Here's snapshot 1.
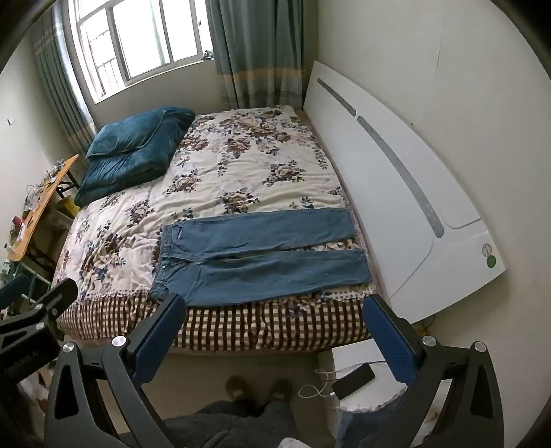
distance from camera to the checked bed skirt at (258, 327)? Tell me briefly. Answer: The camera is 63.1 cm from the checked bed skirt at (258, 327).
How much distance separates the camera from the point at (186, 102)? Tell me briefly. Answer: Roughly 160.8 cm.
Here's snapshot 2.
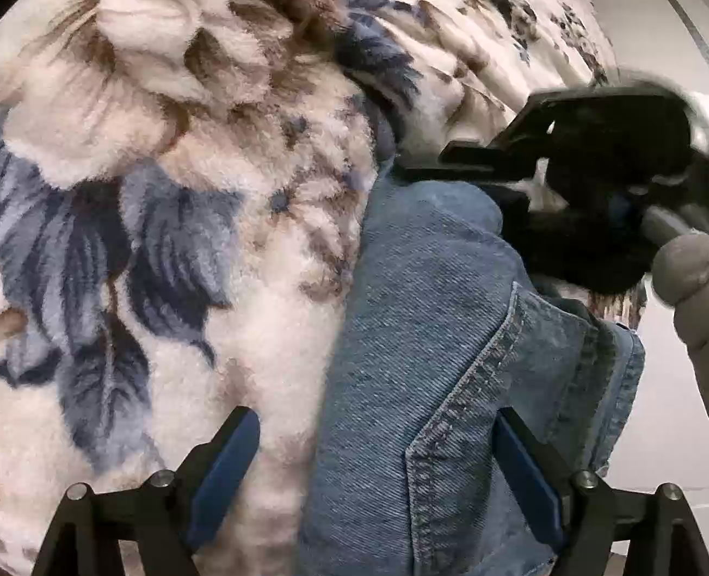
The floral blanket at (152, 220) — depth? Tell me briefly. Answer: Estimated at 9.3 cm.
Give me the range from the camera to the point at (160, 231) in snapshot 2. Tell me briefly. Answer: I'd estimate 9.5 cm.
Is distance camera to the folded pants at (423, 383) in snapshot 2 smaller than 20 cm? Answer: yes
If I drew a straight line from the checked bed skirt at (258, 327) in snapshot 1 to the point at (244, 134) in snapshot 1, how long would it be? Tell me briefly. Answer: About 120.1 cm apart.
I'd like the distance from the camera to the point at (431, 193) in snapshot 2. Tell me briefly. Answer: About 12.0 cm from the camera.
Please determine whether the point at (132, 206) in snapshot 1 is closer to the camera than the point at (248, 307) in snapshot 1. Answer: no
